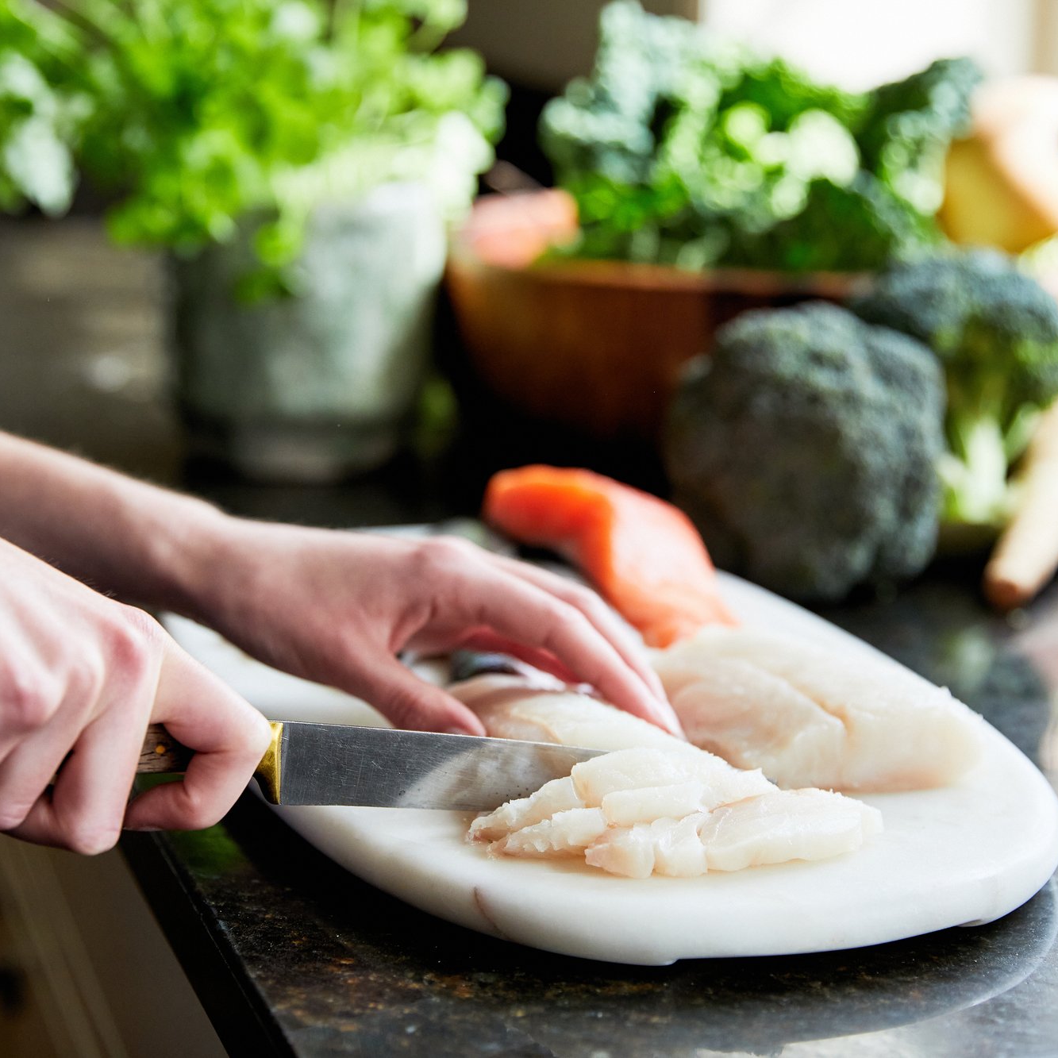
Now determine: the wooden bowl at column 640, row 315 or the knife at column 298, row 761, which is farther from the camera? That would be the wooden bowl.
Depth reading at the raw fish fillet at column 675, row 817? Approximately 28.5 inches.
I want to know how far the broccoli floret at column 809, row 448 is from the camera. Looks like 40.7 inches.
Would you say the sliced fish piece at column 836, row 688 lies more than 20 inches from where the camera is? (Y/N) Y.
Which lies at a shorter distance from the camera: point column 918, row 882 or point column 1038, row 409? Point column 918, row 882 is closer to the camera.
How much distance separates the camera from point column 917, row 352? I'd estimate 41.5 inches.
Give the depth of point column 845, row 767 relative to the camera. Somewhere near 30.8 inches.
Kindly provide the distance between point column 1038, row 409 and the wooden bowl at column 640, row 315. It comes to 7.9 inches.
